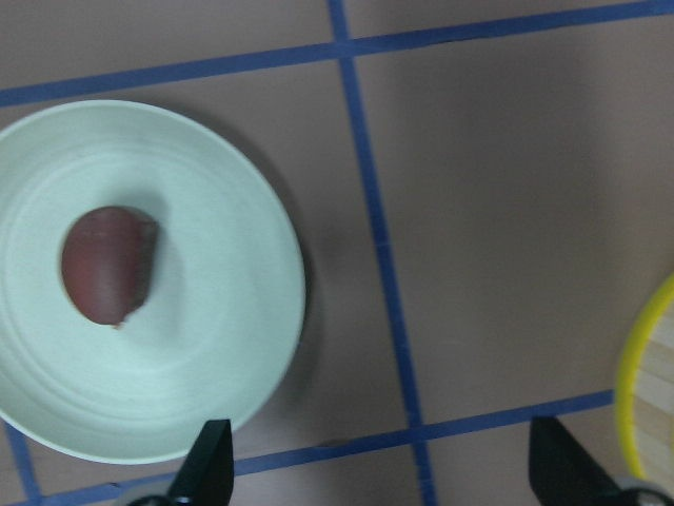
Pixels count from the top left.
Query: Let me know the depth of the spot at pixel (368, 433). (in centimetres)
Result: 29.8 centimetres
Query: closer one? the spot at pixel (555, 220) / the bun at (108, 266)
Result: The bun at (108, 266)
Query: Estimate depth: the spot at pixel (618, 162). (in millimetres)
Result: 292 millimetres
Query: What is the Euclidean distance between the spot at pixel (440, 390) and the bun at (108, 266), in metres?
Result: 0.202 metres
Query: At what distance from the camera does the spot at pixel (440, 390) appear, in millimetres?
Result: 298 millimetres
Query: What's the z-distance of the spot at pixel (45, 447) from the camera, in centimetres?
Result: 29.3 centimetres
